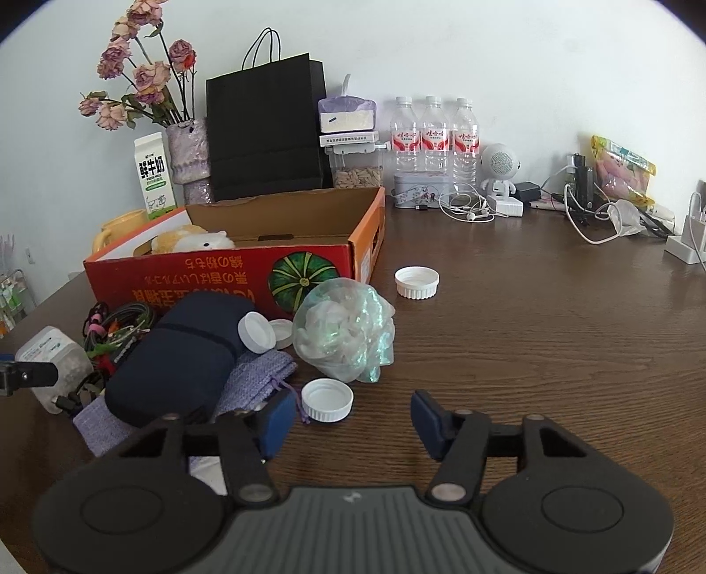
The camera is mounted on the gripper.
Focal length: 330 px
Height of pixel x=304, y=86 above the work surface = 252 mm
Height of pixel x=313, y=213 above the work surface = 37 mm
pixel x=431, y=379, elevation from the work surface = 0 mm
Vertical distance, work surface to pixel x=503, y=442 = 73 mm
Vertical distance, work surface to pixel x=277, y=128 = 175 mm
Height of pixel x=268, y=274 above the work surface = 49 mm
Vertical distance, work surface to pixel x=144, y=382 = 45 mm
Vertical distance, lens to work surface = 151 mm
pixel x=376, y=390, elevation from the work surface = 0 mm
